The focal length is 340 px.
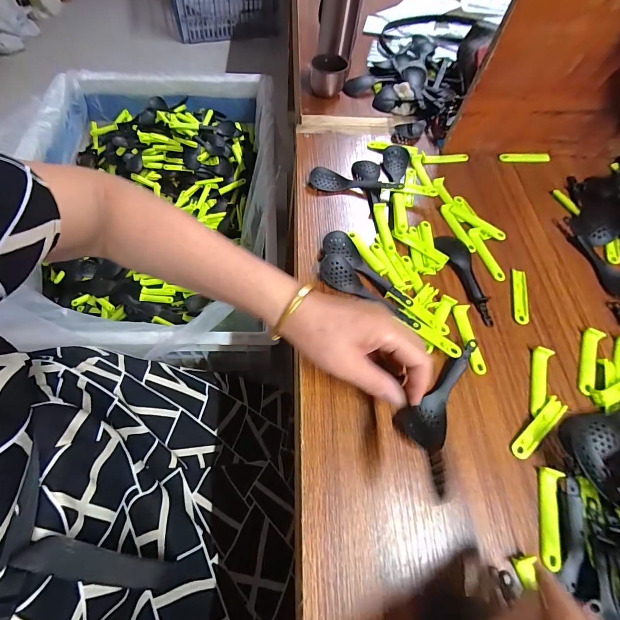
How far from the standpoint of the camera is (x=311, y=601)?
287mm

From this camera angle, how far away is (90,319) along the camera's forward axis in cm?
55.9

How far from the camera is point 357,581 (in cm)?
29.7

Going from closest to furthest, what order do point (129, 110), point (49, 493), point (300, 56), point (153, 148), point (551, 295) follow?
point (49, 493) → point (551, 295) → point (300, 56) → point (153, 148) → point (129, 110)

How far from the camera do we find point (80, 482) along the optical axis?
0.317 meters

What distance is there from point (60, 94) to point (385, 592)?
124.8 cm

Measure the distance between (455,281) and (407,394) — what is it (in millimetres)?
184

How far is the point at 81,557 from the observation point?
0.284 m

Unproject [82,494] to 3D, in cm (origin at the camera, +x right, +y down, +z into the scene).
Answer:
(-22.0, 17.4, 31.6)

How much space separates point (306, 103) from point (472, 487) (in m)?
0.593

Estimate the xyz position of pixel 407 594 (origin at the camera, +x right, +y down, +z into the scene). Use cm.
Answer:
(7.3, 22.3, 30.1)

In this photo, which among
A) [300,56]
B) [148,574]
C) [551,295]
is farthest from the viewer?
[300,56]

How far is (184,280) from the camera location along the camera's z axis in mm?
314

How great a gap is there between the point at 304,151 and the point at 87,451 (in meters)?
0.489

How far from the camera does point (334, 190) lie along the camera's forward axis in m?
0.484

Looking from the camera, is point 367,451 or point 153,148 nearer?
point 367,451

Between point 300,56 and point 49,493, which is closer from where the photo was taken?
point 49,493

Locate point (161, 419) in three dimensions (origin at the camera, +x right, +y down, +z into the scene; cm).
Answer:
(-21.6, 15.2, 47.3)

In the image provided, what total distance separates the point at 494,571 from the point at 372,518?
4.05 inches

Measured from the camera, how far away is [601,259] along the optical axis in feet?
1.579

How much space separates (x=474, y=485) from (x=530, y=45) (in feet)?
1.661

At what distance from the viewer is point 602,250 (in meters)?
0.486

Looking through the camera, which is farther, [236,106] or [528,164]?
[236,106]
